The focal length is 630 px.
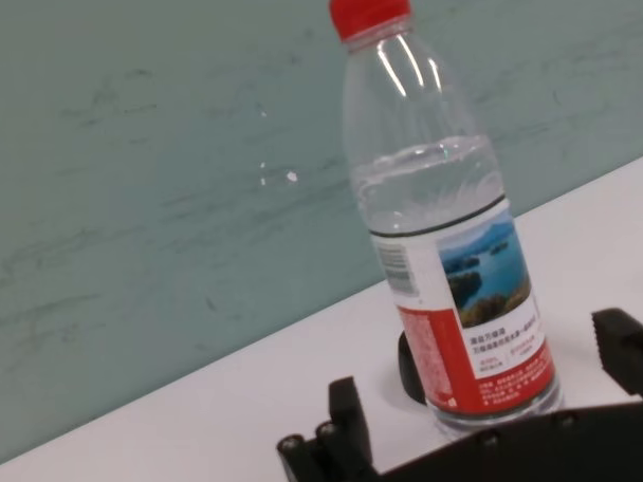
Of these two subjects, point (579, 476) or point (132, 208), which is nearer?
point (579, 476)

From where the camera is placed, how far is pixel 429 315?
10.73 inches

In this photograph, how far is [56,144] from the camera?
480 millimetres

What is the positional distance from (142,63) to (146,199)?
0.104 meters

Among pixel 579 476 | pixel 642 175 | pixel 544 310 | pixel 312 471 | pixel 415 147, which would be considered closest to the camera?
pixel 579 476

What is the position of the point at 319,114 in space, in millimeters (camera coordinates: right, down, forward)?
(-1, -111, 558)

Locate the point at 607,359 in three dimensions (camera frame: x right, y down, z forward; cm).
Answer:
(9.2, 3.8, 20.4)

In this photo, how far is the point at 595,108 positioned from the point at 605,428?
0.617 metres

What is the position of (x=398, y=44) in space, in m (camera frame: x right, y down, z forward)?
(0.031, -0.080, 0.260)

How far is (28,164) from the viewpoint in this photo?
0.475m

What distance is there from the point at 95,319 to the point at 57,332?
0.028 metres

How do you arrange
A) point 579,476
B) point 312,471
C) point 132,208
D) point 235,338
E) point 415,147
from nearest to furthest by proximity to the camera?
point 579,476 → point 312,471 → point 415,147 → point 132,208 → point 235,338

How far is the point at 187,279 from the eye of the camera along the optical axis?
53.0 cm

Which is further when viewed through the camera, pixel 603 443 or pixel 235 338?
pixel 235 338

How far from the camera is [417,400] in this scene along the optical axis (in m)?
0.377

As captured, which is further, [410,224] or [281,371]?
[281,371]

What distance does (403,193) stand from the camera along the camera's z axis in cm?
25.9

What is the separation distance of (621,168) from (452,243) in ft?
1.713

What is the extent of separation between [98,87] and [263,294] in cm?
21.2

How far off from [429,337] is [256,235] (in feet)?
0.961

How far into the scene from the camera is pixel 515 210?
65.3 centimetres

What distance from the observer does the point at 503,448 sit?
0.442ft

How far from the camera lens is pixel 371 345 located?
475mm
